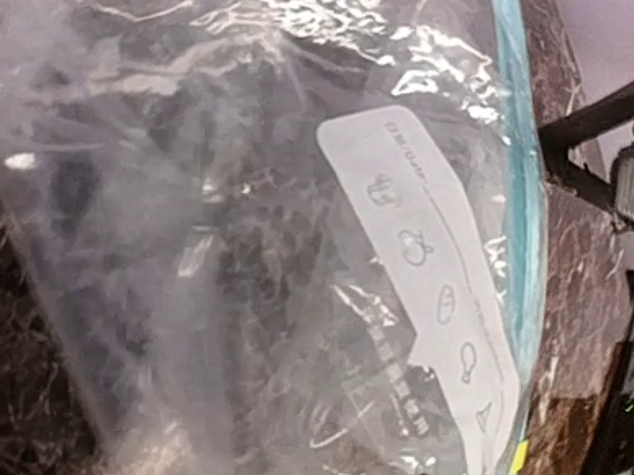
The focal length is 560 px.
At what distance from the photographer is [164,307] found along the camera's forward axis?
126mm

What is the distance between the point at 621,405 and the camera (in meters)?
0.42

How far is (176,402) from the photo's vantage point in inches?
4.95

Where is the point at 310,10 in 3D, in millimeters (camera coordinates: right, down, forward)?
(-1, -75, 177)

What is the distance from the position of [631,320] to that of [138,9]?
1.845 feet

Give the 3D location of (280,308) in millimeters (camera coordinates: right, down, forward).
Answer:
(-10, 20, 154)

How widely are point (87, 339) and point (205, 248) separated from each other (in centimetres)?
3.9

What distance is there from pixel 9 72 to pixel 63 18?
20 millimetres

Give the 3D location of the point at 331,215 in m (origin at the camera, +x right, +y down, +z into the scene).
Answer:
(0.005, -0.007, 0.174)

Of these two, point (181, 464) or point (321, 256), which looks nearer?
point (181, 464)

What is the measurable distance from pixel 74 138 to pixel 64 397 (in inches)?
2.20

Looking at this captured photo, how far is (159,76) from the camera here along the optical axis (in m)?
0.13

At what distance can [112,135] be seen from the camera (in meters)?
0.12

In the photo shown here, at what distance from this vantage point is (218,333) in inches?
5.41

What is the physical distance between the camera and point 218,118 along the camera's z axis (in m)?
0.14

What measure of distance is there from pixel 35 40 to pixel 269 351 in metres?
0.10

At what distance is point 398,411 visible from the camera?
186mm

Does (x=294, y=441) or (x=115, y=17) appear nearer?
(x=115, y=17)

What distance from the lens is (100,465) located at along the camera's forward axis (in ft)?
0.36

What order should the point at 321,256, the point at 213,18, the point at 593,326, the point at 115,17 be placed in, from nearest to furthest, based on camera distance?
1. the point at 115,17
2. the point at 213,18
3. the point at 321,256
4. the point at 593,326

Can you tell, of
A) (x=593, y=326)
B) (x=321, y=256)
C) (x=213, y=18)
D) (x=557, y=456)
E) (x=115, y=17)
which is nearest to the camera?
(x=115, y=17)
